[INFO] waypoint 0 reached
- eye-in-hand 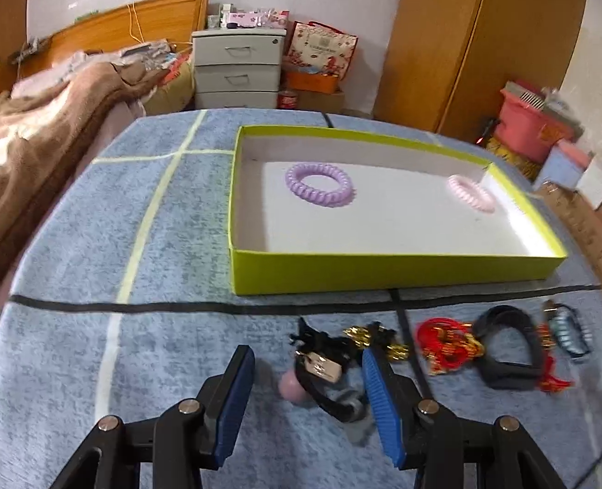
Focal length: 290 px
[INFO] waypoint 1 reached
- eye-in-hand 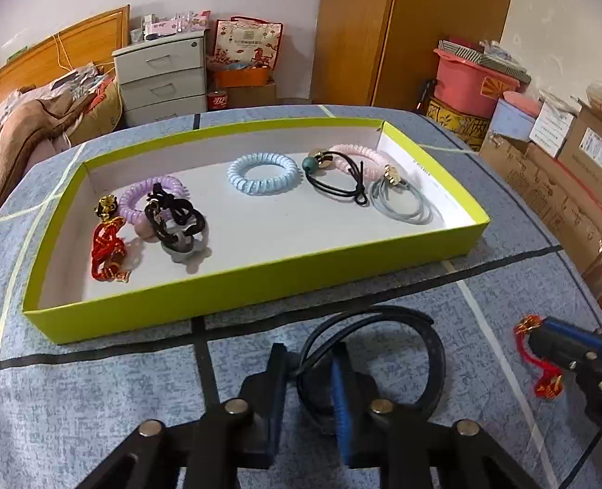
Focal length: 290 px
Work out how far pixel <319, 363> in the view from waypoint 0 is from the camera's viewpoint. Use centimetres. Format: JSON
{"estimate_cm": 11.4}
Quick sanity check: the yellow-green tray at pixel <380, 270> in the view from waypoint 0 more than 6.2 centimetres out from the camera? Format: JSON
{"estimate": true}
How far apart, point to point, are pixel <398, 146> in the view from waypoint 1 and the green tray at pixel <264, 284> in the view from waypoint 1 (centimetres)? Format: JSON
{"estimate_cm": 18.9}
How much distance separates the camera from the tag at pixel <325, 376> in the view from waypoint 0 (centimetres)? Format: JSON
{"estimate_cm": 11.0}
